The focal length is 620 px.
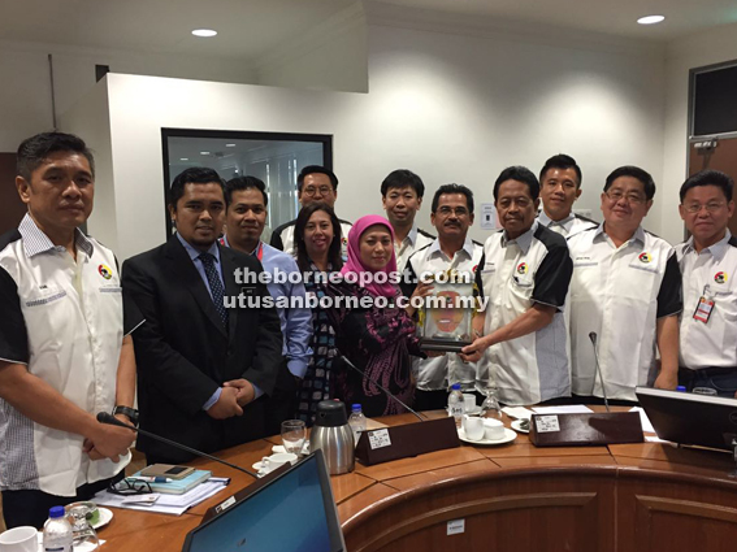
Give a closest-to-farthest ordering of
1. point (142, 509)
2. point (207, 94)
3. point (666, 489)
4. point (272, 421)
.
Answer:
point (142, 509), point (666, 489), point (272, 421), point (207, 94)

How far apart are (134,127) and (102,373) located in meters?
2.62

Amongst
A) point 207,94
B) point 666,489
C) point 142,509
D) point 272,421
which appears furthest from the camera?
point 207,94

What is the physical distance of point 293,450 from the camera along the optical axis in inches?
74.2

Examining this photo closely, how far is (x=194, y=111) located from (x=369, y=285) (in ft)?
7.49

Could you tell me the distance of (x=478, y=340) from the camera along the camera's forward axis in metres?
2.71

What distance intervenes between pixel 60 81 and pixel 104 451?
5.02m

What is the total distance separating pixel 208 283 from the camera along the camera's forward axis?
221 centimetres

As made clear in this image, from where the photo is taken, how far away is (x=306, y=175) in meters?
3.53

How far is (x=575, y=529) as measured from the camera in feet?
6.48

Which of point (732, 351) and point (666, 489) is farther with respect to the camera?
point (732, 351)

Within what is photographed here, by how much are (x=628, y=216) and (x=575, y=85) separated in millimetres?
3117

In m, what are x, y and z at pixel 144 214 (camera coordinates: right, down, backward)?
(-1.49, -0.41, -4.09)

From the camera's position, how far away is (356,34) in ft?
15.6

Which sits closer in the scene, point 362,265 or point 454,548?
point 454,548

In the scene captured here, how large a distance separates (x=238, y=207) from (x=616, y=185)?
1.76 m

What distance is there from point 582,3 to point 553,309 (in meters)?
3.00

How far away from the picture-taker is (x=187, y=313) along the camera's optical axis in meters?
2.11

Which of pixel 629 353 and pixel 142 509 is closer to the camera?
pixel 142 509

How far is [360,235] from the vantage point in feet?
8.89

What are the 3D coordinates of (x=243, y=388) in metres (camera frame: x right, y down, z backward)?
(-0.44, 0.40, -2.14)

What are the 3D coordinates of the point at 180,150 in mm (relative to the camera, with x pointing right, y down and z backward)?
(-1295, -865, -4234)

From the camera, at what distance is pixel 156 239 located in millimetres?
4134
